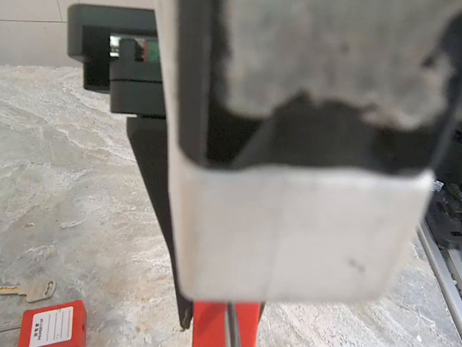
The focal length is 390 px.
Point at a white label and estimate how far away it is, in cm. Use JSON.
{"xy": [49, 322], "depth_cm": 30.7}
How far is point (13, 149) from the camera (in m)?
0.503
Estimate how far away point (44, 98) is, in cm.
59.7
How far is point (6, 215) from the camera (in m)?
0.419
